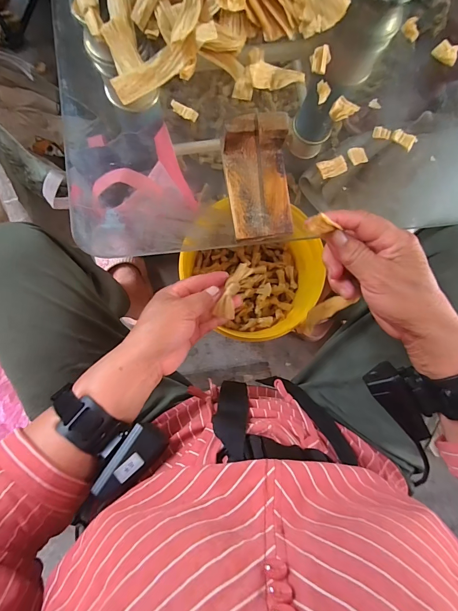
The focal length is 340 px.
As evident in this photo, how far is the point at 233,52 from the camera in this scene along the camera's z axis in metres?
0.36

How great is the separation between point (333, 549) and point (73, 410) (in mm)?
222

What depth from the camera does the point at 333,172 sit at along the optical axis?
0.37 metres

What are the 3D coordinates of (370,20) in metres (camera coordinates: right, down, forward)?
(0.187, -0.378, 0.446)

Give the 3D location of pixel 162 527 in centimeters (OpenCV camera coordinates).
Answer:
(-3.9, 13.1, 19.8)

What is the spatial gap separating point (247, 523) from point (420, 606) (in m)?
0.10

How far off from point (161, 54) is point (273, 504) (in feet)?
1.43

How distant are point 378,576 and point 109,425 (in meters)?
0.23

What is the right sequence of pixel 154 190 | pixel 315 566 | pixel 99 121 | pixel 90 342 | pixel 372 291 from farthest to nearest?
pixel 99 121 → pixel 154 190 → pixel 90 342 → pixel 372 291 → pixel 315 566

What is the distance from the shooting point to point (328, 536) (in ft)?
0.65

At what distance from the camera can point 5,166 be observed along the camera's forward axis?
0.70 m

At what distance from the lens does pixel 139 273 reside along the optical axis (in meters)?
0.76

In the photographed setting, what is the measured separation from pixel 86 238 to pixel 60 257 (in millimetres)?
52

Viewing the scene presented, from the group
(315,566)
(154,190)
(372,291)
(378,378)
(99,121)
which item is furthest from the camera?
(99,121)

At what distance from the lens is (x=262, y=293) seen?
2.183 feet

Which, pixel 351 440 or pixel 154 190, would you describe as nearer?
pixel 351 440

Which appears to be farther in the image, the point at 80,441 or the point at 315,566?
the point at 80,441

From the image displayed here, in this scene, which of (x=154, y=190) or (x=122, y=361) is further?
(x=154, y=190)

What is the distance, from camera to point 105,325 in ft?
1.25

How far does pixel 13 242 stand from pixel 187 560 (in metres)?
0.33

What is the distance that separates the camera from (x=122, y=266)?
726mm

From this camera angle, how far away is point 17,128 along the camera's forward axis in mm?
674

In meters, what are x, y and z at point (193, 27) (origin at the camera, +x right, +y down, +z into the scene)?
(-0.035, -0.279, 0.339)
